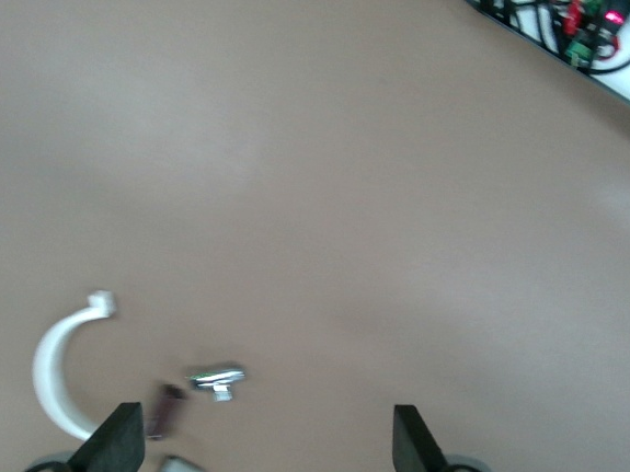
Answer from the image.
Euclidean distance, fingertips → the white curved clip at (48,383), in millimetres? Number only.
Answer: 448
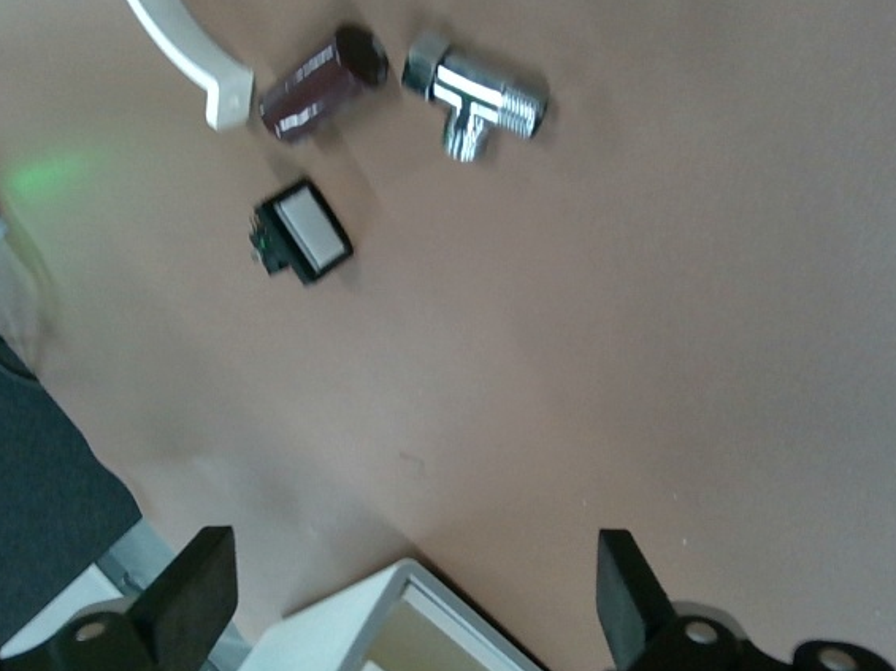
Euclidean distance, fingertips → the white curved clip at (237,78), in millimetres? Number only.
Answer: 254
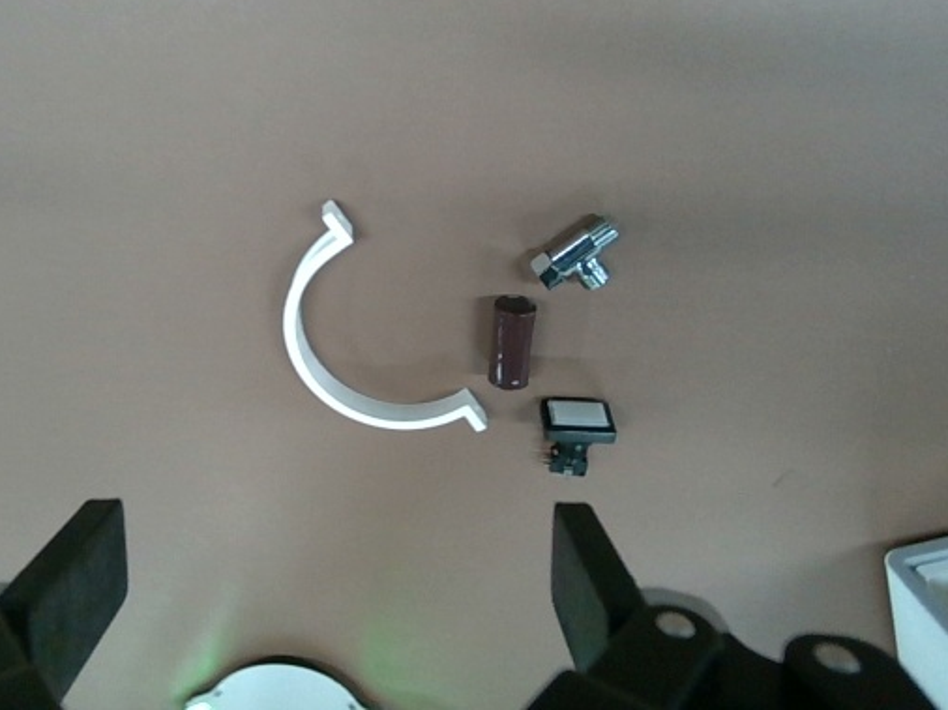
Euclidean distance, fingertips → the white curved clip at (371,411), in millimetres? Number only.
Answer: 376
